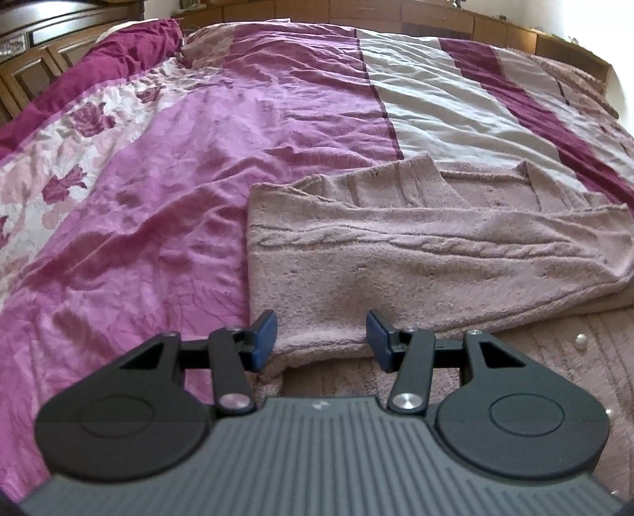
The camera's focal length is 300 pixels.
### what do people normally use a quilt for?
it's normally used to keep warm in bed.

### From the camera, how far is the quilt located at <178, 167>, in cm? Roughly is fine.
34 centimeters

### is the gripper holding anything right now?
no, nothing between the fingers

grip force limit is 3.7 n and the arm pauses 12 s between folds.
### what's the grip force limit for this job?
the grip force limit is 3.7 n.

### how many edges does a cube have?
a cube has 12 edges.

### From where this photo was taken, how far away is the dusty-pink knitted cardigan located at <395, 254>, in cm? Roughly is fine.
20 centimeters

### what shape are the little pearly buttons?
they're small and round.

